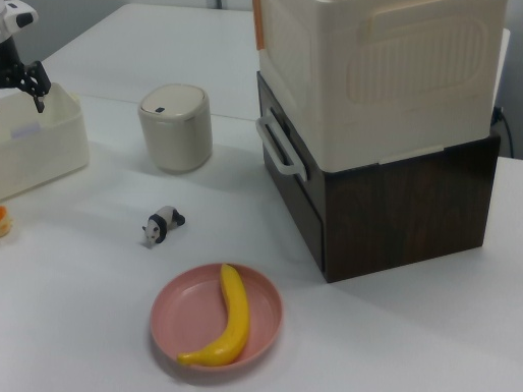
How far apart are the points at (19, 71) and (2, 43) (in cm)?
6.3
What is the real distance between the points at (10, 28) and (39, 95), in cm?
14.7
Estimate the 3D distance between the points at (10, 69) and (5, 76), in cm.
1.6
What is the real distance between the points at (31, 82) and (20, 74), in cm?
3.7
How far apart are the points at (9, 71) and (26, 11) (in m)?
0.117
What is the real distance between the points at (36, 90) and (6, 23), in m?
0.147
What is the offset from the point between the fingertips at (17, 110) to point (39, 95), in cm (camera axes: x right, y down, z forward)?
5.1, -2.6, -3.8
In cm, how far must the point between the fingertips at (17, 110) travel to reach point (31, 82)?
7.2
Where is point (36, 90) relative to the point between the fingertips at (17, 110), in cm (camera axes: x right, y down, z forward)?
4.7, -3.5, -4.4
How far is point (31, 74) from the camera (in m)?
1.125
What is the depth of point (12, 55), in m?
1.096
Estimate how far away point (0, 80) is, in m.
1.137
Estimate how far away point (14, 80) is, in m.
1.127
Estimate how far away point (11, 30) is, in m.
1.067
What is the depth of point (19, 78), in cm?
113.3
